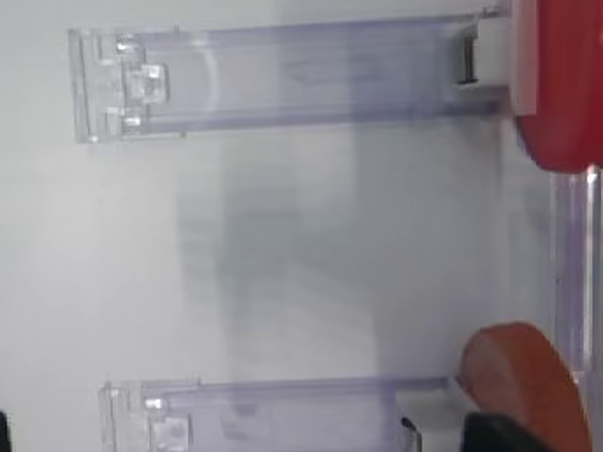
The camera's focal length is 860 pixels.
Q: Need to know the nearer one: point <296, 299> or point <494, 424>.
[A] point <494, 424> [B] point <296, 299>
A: [A] point <494, 424>
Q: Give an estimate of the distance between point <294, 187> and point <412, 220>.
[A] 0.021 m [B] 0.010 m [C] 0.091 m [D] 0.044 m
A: [D] 0.044 m
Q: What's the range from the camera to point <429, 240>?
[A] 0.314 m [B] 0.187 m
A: [A] 0.314 m
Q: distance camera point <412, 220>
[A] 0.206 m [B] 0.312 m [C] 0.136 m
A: [B] 0.312 m
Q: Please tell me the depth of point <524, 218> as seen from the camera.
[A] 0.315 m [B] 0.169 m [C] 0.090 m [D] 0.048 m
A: [A] 0.315 m
